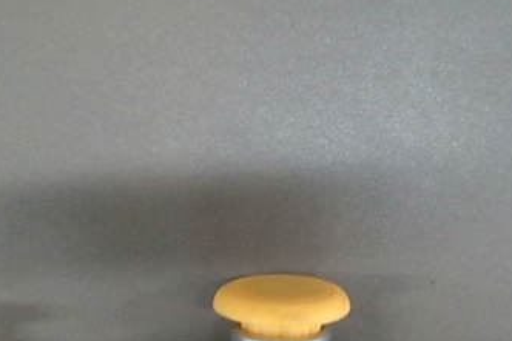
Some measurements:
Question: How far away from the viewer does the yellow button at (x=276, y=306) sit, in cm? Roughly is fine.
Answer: 17 centimetres

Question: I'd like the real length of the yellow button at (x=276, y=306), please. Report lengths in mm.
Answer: 40 millimetres

